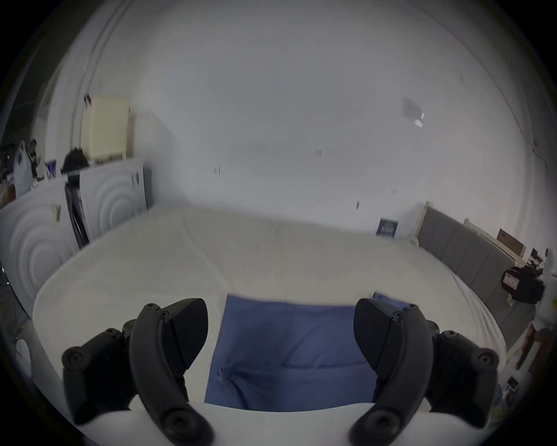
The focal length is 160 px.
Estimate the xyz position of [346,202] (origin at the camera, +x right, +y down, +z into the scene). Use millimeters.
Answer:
(460, -145, 1059)

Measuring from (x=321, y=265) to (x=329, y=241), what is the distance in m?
0.247

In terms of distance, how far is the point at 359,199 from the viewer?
1.044 meters

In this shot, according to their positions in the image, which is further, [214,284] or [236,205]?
[236,205]

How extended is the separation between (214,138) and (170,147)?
1.271ft

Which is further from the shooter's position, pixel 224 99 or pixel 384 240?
pixel 384 240

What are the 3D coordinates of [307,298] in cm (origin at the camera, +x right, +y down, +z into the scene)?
(9.0, 23.7, 48.0)

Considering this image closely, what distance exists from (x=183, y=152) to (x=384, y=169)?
1422mm

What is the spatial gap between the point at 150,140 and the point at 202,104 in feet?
1.792

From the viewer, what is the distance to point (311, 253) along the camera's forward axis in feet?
2.403

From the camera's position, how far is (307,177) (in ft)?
3.337

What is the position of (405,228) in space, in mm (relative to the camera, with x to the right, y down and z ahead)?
(1029, 37, 1091)

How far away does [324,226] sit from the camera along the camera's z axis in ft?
3.532

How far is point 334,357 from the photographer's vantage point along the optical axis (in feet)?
0.989

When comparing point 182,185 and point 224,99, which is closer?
point 224,99

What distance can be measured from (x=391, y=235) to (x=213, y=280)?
4.182ft

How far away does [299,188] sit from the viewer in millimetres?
1047

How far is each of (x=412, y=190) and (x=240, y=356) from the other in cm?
141.5

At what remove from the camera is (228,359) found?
0.270 metres

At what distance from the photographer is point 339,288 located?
53.6 centimetres

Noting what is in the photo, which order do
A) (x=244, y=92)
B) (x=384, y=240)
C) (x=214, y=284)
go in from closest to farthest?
(x=214, y=284), (x=244, y=92), (x=384, y=240)

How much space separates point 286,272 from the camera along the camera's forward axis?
1.912 ft

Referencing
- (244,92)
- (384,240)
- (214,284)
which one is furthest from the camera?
(384,240)
